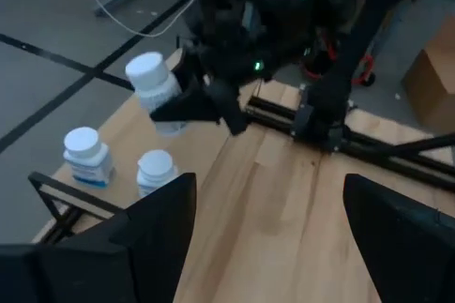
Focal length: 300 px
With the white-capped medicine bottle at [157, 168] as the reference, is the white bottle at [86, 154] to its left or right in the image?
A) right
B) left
B
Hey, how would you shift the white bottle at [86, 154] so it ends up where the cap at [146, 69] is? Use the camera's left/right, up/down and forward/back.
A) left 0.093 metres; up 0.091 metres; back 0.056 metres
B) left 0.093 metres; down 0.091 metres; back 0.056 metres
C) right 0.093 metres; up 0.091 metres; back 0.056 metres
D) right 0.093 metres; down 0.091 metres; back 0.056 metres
C
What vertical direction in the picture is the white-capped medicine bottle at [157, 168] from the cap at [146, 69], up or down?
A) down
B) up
A
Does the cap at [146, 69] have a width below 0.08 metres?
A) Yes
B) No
A
